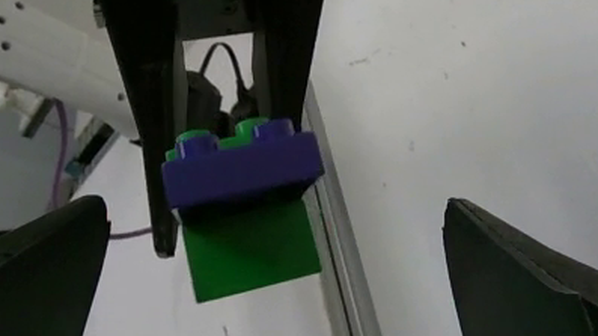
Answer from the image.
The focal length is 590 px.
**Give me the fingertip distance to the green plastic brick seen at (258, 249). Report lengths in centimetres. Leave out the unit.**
1.2

